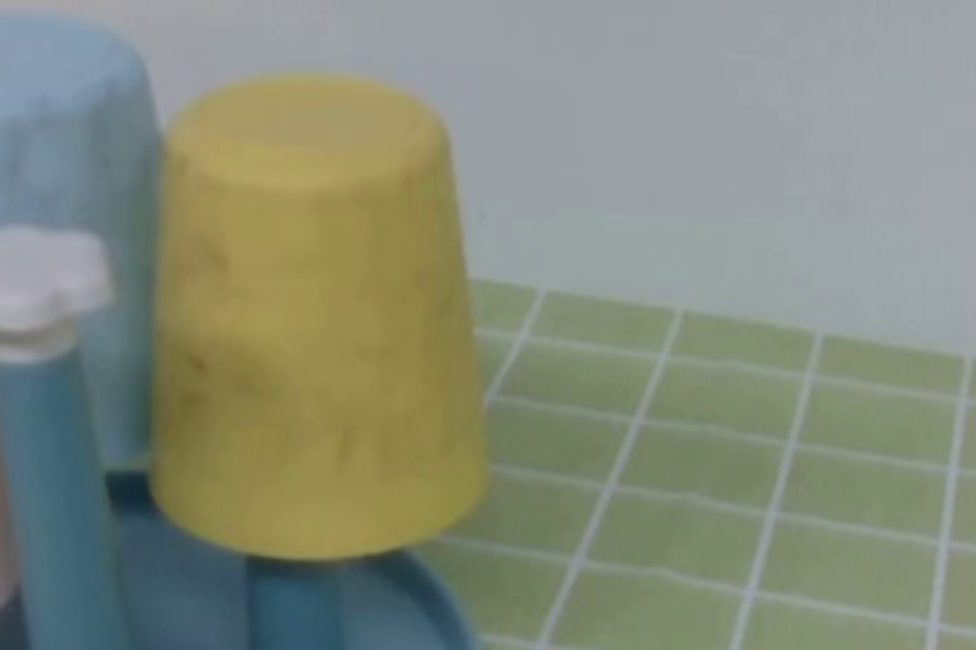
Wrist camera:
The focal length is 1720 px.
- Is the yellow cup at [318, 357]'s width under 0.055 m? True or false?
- false
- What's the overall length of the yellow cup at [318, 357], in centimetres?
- 10.5 cm
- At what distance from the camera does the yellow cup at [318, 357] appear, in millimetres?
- 367 mm
